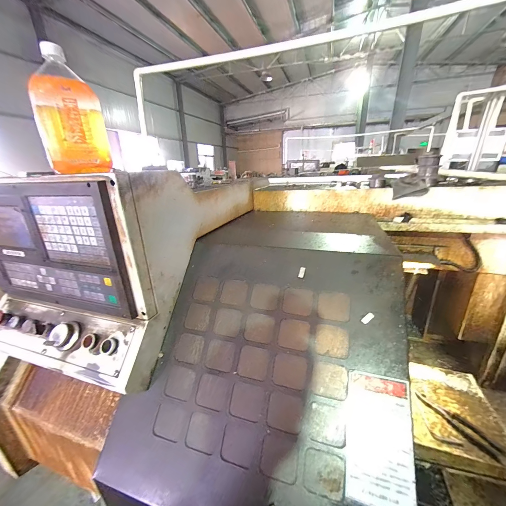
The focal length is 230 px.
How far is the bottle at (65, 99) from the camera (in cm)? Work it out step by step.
Endpoints: (50, 41), (81, 174)
Physical span ≈ 23.8 cm
Apparent span = √((81 - 50)² + (174 - 41)²) = 137 px
Distance = focal length · physical span / apparent span = 230 · 23.8 / 137 = 40.0 cm
